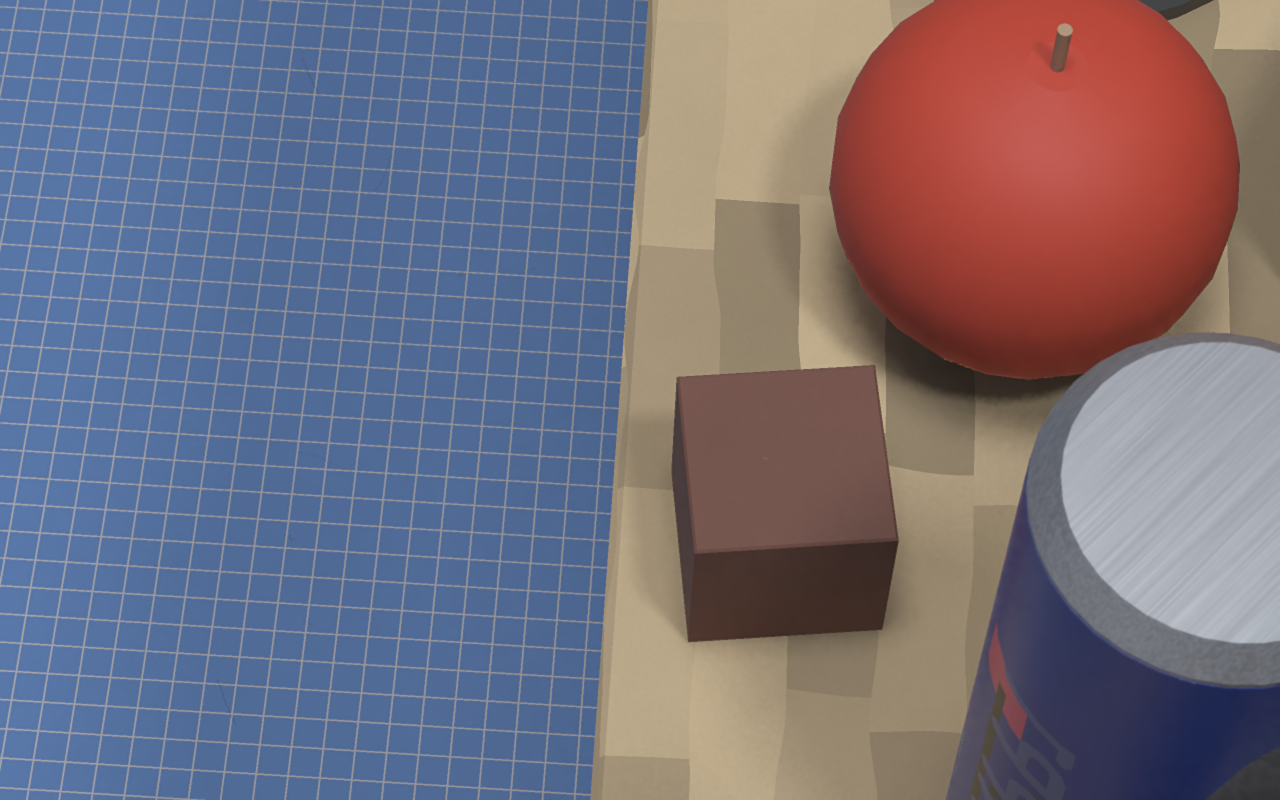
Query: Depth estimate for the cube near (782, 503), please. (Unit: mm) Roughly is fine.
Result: Approx. 549 millimetres.
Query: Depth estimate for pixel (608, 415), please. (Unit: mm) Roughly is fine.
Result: Approx. 1568 millimetres.
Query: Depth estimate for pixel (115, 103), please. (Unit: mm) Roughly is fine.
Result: Approx. 1653 millimetres.
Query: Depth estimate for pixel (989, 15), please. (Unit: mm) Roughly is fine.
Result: Approx. 564 millimetres.
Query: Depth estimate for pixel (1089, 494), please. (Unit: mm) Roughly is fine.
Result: Approx. 436 millimetres.
